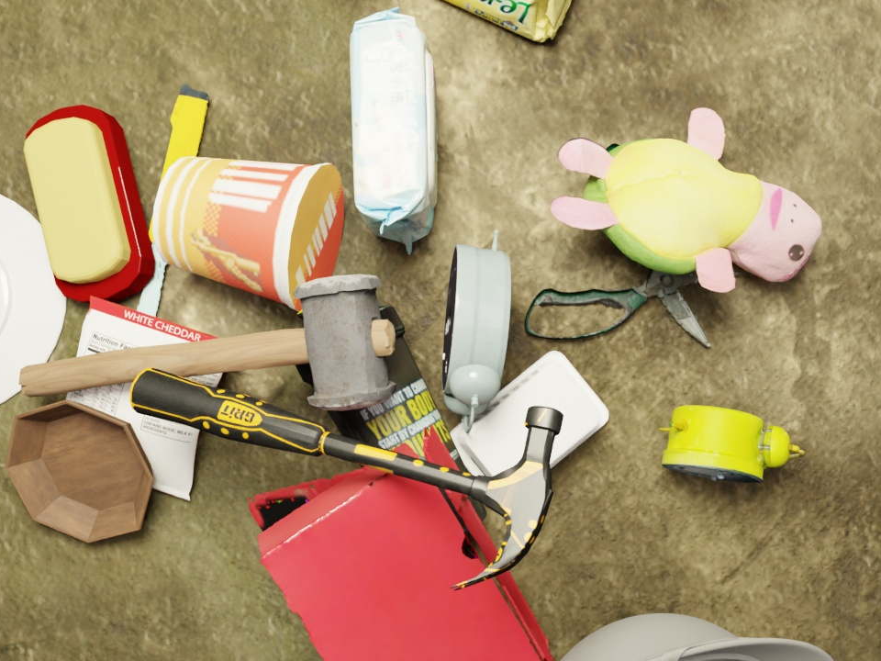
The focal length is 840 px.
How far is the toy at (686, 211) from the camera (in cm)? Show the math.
Endpoints: (568, 141), (803, 266)
True size ~ 22.6 cm
Size in pixels = sqrt((803 - 568)**2 + (266 - 141)**2) = 266 px
Depth = focal length * true size / size in pixels = 840 * 22.6 / 266 = 71.4 cm
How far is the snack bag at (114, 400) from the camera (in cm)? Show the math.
Endpoints: (193, 328), (153, 488)
True size ~ 14.0 cm
Size in pixels = sqrt((193 - 153)**2 + (488 - 328)**2) = 165 px
Depth = focal length * true size / size in pixels = 840 * 14.0 / 165 = 71.3 cm
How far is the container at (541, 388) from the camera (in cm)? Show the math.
Endpoints: (471, 473), (585, 380)
True size ~ 12.6 cm
Size in pixels = sqrt((585 - 471)**2 + (473 - 380)**2) = 147 px
Depth = focal length * true size / size in pixels = 840 * 12.6 / 147 = 72.0 cm
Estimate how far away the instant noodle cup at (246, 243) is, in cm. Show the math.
Endpoints: (150, 234), (342, 234)
True size ~ 16.1 cm
Size in pixels = 342 - 150 = 192 px
Depth = focal length * true size / size in pixels = 840 * 16.1 / 192 = 70.4 cm
